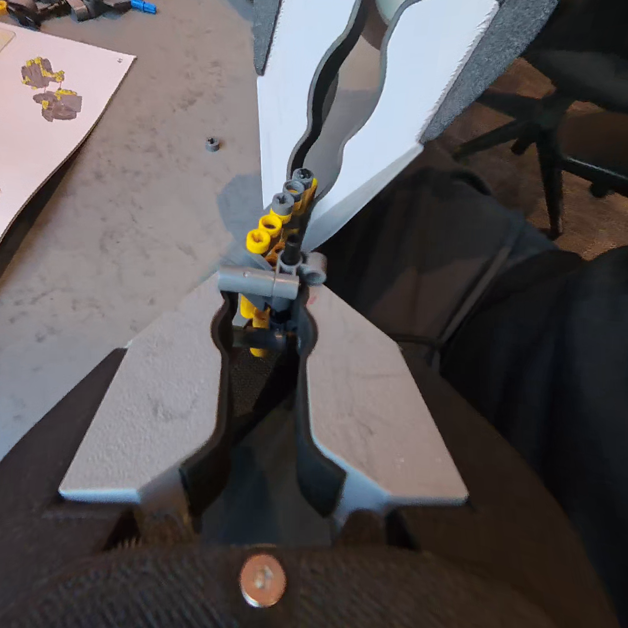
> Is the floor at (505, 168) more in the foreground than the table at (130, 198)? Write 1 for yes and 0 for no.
0
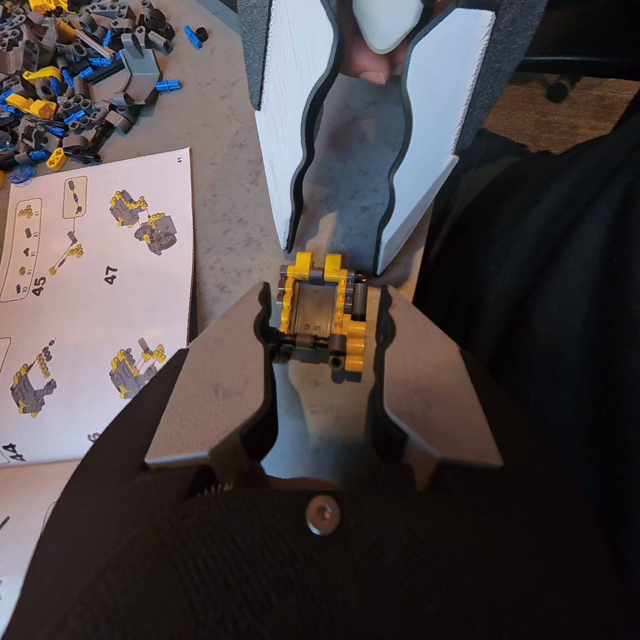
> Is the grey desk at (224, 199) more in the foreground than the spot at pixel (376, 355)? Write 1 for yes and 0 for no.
0
